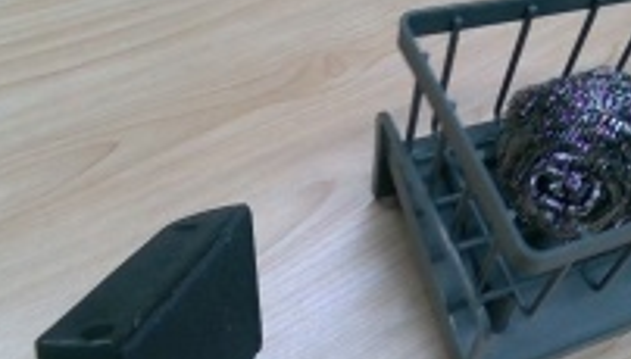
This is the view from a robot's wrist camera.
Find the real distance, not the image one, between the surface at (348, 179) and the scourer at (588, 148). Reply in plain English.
My estimate is 5.0 in.
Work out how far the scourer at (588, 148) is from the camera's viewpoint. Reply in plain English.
Its depth is about 7.5 in.
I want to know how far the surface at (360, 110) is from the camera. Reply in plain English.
Approximately 12.6 in.
